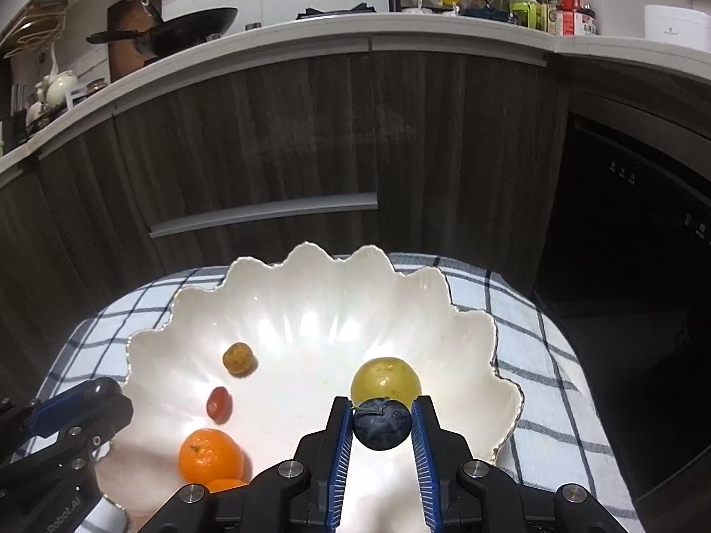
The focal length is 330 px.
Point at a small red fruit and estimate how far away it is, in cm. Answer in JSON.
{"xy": [218, 402], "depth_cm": 22.9}
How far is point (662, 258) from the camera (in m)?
0.350
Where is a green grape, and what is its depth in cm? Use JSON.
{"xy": [385, 379], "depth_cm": 20.6}
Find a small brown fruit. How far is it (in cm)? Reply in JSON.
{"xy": [239, 358], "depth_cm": 25.6}
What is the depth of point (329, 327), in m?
0.292
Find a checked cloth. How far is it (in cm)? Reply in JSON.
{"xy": [548, 354], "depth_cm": 26.6}
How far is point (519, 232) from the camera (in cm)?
75.7
